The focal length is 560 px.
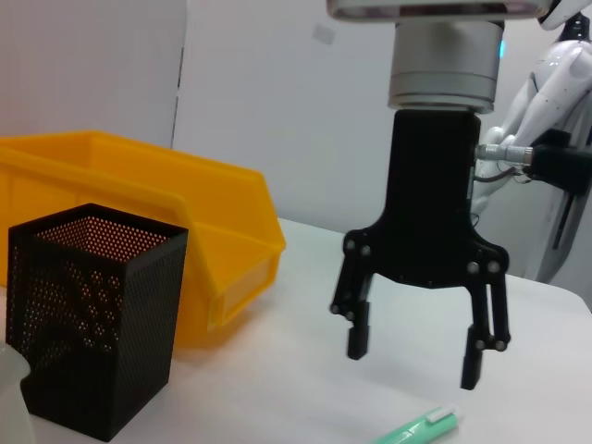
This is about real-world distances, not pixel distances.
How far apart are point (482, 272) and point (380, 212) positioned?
515mm

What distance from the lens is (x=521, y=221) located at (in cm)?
246.7

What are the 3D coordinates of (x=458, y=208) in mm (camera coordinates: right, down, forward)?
(91, -9, 304)

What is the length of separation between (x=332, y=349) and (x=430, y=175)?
21.5 centimetres

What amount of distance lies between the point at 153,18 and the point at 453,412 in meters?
0.59

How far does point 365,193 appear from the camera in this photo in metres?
0.82

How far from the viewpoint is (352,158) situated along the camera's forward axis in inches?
31.94

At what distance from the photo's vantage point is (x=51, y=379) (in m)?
0.32

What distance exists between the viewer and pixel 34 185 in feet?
1.39

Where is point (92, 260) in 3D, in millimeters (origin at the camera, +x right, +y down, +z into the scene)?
(-101, 18, 291)

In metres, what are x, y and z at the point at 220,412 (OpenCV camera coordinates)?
(-0.044, 0.120, 0.361)

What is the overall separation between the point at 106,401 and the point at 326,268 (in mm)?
372

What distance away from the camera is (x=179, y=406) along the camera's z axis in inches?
14.18

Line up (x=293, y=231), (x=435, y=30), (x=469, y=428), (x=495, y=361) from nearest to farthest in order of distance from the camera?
(x=435, y=30), (x=469, y=428), (x=495, y=361), (x=293, y=231)

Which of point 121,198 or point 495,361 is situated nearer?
point 121,198

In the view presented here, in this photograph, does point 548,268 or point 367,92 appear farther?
point 548,268

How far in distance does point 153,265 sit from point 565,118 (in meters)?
1.85

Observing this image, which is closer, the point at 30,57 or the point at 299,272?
the point at 30,57

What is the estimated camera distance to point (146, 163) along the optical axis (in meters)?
0.53

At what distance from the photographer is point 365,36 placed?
2.524 feet

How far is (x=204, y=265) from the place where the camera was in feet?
1.26

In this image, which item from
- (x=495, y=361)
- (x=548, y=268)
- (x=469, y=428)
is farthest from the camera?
(x=548, y=268)

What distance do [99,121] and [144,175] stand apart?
171 millimetres
